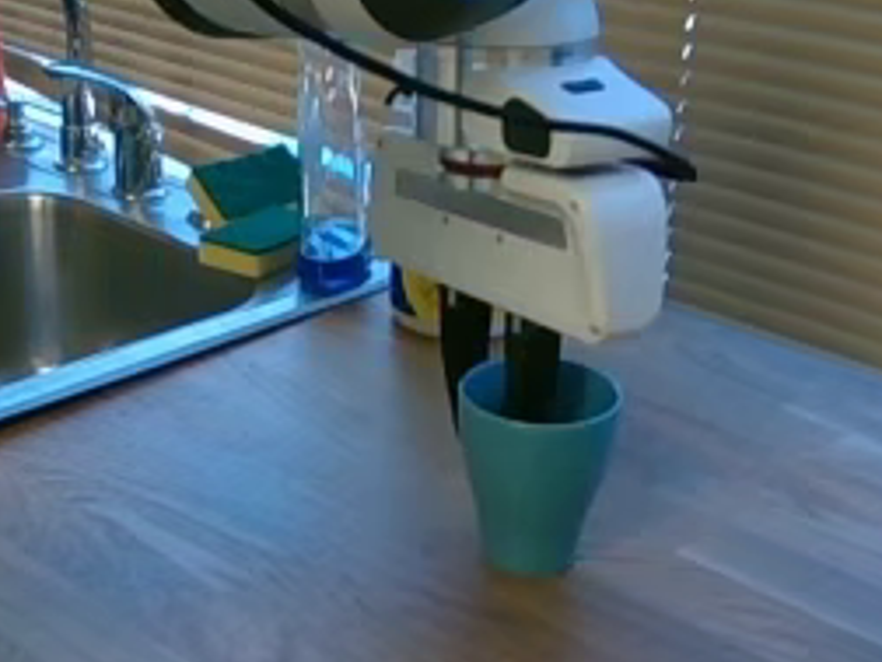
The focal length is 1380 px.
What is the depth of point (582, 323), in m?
0.62
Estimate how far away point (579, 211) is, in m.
0.59
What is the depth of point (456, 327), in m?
0.72
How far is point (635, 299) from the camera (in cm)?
60.5
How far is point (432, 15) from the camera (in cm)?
53.7
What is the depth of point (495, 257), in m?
0.66
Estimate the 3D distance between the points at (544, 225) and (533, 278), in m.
0.03
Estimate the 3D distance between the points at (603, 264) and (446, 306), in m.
0.14
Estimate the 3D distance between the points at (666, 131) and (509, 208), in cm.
8.3
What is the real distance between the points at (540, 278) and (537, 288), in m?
0.006
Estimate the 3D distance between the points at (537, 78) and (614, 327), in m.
0.11
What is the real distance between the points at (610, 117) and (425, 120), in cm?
9.5
